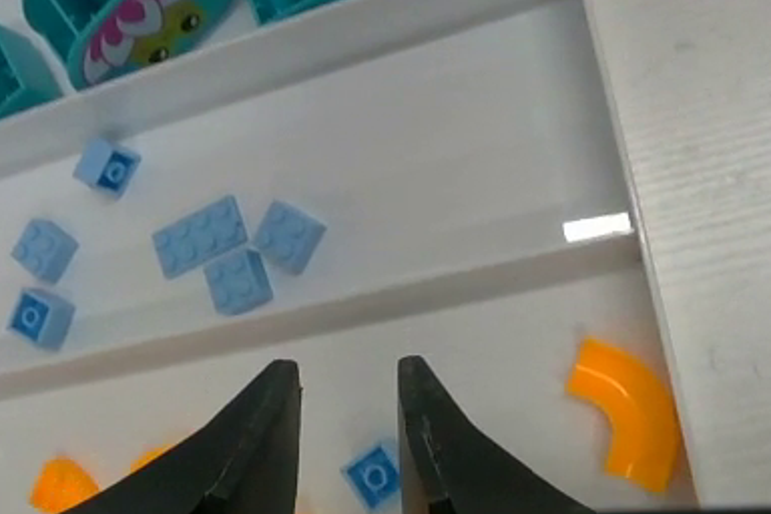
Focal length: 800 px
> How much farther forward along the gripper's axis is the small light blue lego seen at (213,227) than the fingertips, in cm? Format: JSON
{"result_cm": 9.5}
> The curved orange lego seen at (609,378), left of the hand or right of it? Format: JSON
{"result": "right"}
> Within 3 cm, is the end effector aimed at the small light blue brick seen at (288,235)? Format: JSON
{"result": false}
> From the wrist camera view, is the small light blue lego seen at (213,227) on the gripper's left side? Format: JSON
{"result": true}
